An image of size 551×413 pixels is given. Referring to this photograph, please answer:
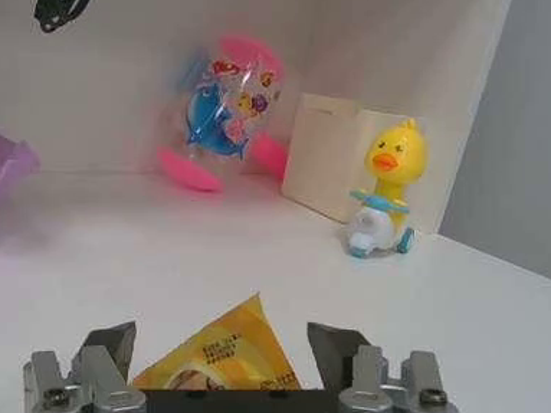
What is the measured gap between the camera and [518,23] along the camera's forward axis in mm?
818

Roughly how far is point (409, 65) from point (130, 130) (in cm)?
34.7

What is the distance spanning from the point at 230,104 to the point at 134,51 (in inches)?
4.83

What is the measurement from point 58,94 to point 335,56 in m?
0.39

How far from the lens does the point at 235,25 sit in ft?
2.31

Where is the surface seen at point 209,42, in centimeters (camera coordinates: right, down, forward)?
(-8.1, -19.9, 68.4)

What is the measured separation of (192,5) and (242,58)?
0.277 ft

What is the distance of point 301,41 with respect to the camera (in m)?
0.80

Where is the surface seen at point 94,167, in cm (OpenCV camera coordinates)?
(-20.6, -4.4, 62.5)

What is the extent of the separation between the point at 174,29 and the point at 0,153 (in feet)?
0.97

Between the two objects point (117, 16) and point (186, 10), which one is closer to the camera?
point (117, 16)

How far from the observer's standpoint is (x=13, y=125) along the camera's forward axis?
0.55 m

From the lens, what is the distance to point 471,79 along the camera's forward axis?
2.188 feet

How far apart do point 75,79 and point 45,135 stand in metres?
0.07

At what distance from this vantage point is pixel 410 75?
720 millimetres

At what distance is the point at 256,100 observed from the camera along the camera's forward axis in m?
0.66

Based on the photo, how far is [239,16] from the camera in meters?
0.71

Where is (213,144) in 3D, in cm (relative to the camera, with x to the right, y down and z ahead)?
(-7.2, -7.0, 64.3)

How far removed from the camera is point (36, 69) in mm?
545
